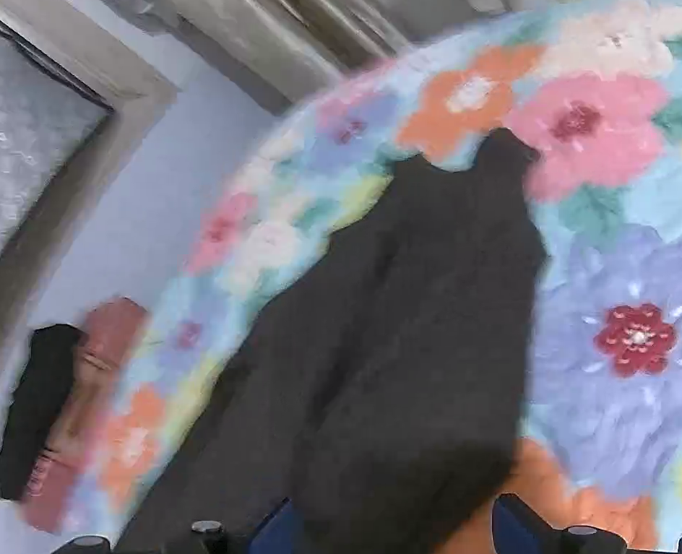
**Question:** Could you figure out which of pixel [464, 170] and pixel [672, 131] is farther away?
1: pixel [672, 131]
2: pixel [464, 170]
**Answer:** 2: pixel [464, 170]

**Question:** Depth check: which is nearer the camera, pixel [365, 427] or pixel [667, 516]?
1: pixel [365, 427]
2: pixel [667, 516]
**Answer:** 2: pixel [667, 516]

**Question:** In the actual world, pixel [365, 427] is how far from pixel [307, 118]?
1: 70 millimetres
2: 146 millimetres
3: 302 millimetres
4: 626 millimetres
**Answer:** 4: 626 millimetres

**Question:** Where along the depth axis is pixel [619, 126], counting from the camera?
1: 212 millimetres
2: 348 millimetres
**Answer:** 2: 348 millimetres

**Question:** Quick sanity check: pixel [219, 83] more than 600 millimetres out from the camera?
1: No
2: Yes
**Answer:** 2: Yes

**Question:** What's the camera depth reading for pixel [307, 118]?
1: 843 millimetres
2: 307 millimetres
3: 430 millimetres
4: 602 millimetres
**Answer:** 1: 843 millimetres

**Question:** What distance separates pixel [667, 516] from pixel [464, 170]?
1: 316 millimetres
2: 155 millimetres
3: 76 millimetres
**Answer:** 1: 316 millimetres

